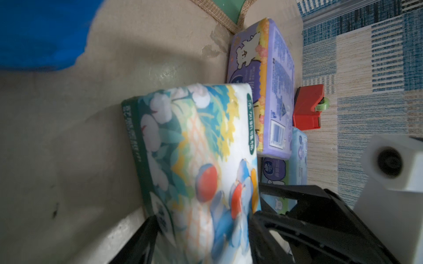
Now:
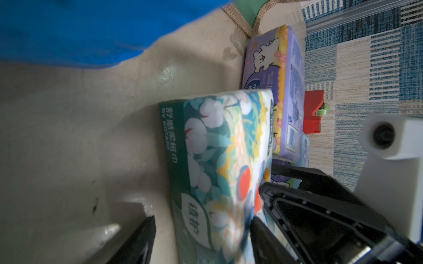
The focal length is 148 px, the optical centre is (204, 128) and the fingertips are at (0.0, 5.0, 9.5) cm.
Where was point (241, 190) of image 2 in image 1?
[202, 190]
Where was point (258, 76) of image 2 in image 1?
[241, 73]
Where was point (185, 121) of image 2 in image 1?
[140, 118]
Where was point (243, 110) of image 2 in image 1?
[198, 103]
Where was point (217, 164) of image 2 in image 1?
[171, 161]
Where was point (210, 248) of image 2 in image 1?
[177, 249]
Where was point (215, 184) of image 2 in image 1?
[171, 182]
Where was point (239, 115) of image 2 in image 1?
[192, 108]
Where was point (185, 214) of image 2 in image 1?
[156, 213]
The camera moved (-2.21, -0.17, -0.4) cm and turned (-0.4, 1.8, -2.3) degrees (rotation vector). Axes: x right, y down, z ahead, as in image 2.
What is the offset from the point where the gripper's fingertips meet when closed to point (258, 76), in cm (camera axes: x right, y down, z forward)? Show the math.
Match in image 1: (241, 73)
Lens distortion: small
Without the rotation = (241, 73) rotated by (0.4, -1.8, 2.3) degrees = (238, 74)
Disparity in x = 238 − 258 = -20 px
Pixels from centre = 238 − 204 = 34 px
Depth = (focal length × move right − pixels from centre × move ahead) ÷ disparity = (148 × (-2.21) − 34 × (-0.4)) ÷ (-20) = (-327.08 − (-13.6)) ÷ (-20) = -313.48 ÷ (-20) = 15.7 cm
Right of the camera ≈ 5.7 cm
Down from the camera ≈ -5.1 cm
From the fingertips = (right, down, depth) − fingertips = (5.7, -5.1, 15.7) − (0.0, 5.0, 9.5) = (5.7, -10.1, 6.2) cm
If I closed now, would that point be between the fingertips? no
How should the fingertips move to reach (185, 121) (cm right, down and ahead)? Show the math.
Match in image 1: (140, 118)
Lens distortion: small
Without the rotation = (140, 118) rotated by (0.4, -1.8, 2.3) degrees = (135, 114)
Disparity in x = 135 − 185 = -50 px
Pixels from centre = 135 − 204 = -69 px
Depth = (focal length × move right − pixels from centre × move ahead) ÷ disparity = (148 × (-2.21) − (-69) × (-0.4)) ÷ (-50) = (-327.08 − 27.6) ÷ (-50) = -354.68 ÷ (-50) = 7.1 cm
Right of the camera = (x − centre x) × depth ÷ focal length = (185 − 204) × 7.1 ÷ 148 = -0.9 cm
Down from the camera = (y − centre y) × depth ÷ focal length = (121 − 128) × 7.1 ÷ 148 = -0.3 cm
From the fingertips = (right, down, depth) − fingertips = (-0.9, -0.3, 7.1) − (0.0, 5.0, 9.5) = (-0.9, -5.3, -2.4) cm
If I closed now, would that point be between the fingertips? no
